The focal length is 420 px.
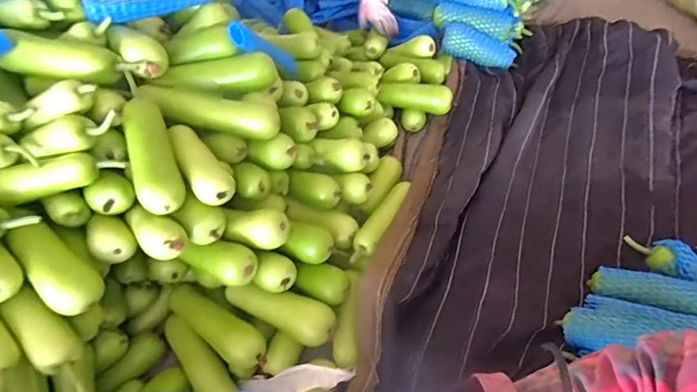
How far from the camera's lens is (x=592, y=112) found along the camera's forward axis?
1010 millimetres

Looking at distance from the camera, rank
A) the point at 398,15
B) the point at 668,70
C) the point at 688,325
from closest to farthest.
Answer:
1. the point at 688,325
2. the point at 668,70
3. the point at 398,15

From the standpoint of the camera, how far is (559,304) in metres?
0.770

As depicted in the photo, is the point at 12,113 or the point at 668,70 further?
the point at 668,70

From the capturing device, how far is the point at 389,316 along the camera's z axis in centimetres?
75.1

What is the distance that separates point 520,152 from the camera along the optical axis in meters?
1.002

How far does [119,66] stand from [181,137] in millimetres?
168

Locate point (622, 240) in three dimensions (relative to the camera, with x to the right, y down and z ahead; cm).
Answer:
(56.0, 9.0, 79.1)

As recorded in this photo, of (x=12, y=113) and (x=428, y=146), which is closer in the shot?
(x=12, y=113)

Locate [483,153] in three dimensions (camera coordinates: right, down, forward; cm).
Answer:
(32.3, -10.0, 96.9)

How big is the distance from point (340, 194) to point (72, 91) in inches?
18.69

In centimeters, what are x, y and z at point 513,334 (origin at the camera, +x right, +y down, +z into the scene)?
(30.9, 26.0, 74.1)

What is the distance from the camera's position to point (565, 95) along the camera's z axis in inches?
42.65

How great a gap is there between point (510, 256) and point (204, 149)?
2.042 ft

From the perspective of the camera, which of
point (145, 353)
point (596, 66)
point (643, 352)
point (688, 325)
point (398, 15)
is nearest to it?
point (643, 352)

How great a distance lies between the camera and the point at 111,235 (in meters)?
0.742

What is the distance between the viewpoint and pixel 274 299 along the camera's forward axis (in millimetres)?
787

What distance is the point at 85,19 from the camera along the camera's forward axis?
34.53 inches

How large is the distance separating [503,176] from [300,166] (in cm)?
47.2

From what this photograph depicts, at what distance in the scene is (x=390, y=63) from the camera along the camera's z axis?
3.995 feet

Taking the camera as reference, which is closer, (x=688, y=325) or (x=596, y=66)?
(x=688, y=325)

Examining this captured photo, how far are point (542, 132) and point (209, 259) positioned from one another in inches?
32.79

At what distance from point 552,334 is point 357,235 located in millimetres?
426
